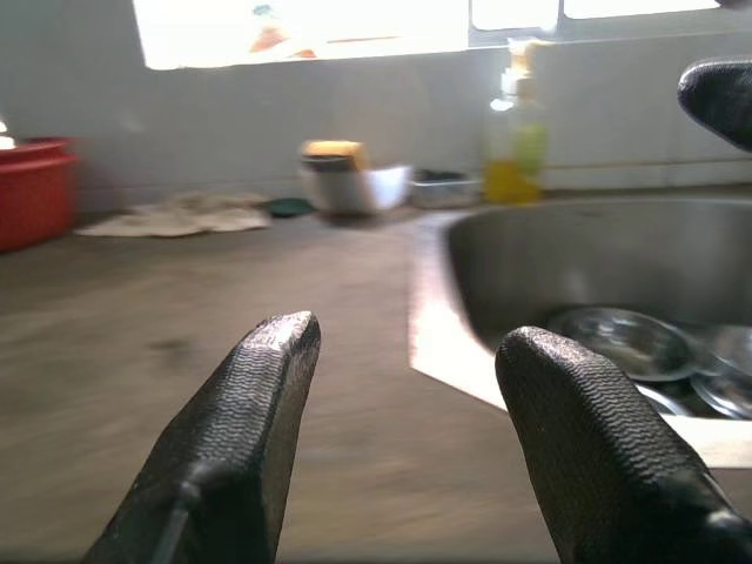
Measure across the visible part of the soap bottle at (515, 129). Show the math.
Physical span ≈ 19.2 cm
Opposite edges: (514, 203), (518, 41)
Span in pixels = √((518 − 514)² + (203 − 41)²) = 162 px
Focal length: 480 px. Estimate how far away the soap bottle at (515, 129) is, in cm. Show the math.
Distance from the camera = focal length × physical span / span in pixels = 480 × 19.2 / 162 = 56.9 cm
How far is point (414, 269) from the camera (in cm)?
39.9
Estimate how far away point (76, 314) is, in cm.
35.2
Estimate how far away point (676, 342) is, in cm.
57.9
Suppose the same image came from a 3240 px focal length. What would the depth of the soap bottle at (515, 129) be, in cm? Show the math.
Distance from the camera = focal length × physical span / span in pixels = 3240 × 19.2 / 162 = 384.0 cm
